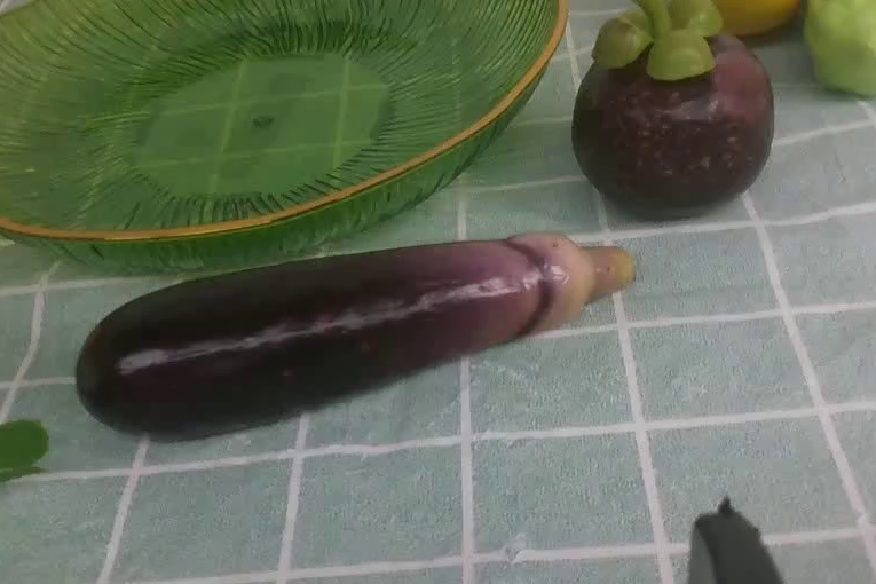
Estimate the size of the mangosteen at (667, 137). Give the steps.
True size ≈ 6.8 cm
Edges: (639, 217), (715, 6)
Size in pixels = sqrt((715 - 639)^2 + (217 - 6)^2) = 224 px
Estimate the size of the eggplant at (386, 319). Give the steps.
True size ≈ 16.8 cm
Edges: (76, 385), (634, 267)
Size in pixels = sqrt((634 - 76)^2 + (385 - 267)^2) = 570 px
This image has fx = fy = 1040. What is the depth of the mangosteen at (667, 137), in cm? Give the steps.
Depth = focal length * true size / size in pixels = 1040 * 6.8 / 224 = 31.6 cm
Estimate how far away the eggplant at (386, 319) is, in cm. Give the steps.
Depth = focal length * true size / size in pixels = 1040 * 16.8 / 570 = 30.7 cm
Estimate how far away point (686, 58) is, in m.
0.310
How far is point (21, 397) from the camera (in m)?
0.330
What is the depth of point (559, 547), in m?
0.261
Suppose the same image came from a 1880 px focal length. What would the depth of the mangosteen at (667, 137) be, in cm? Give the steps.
Depth = focal length * true size / size in pixels = 1880 * 6.8 / 224 = 57.1 cm
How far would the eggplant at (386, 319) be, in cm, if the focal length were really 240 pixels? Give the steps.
Depth = focal length * true size / size in pixels = 240 * 16.8 / 570 = 7.1 cm
